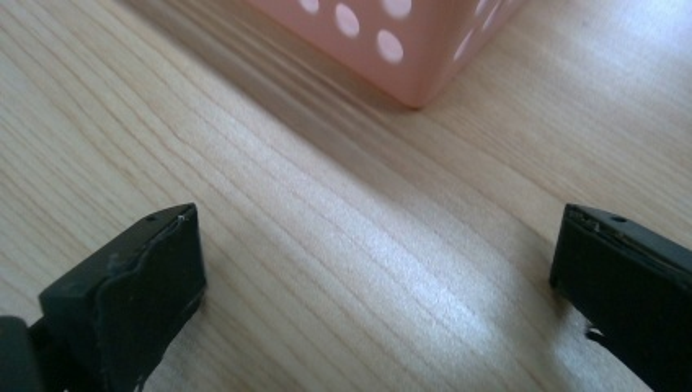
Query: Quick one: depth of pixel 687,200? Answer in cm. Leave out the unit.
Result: 10.4
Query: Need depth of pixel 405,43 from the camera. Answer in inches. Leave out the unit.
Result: 3.6
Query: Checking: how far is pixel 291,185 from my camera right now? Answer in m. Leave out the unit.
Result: 0.106
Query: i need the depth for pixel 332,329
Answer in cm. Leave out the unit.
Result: 9.2
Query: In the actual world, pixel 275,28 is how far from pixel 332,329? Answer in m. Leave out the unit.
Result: 0.104
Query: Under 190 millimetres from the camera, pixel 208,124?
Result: Yes.
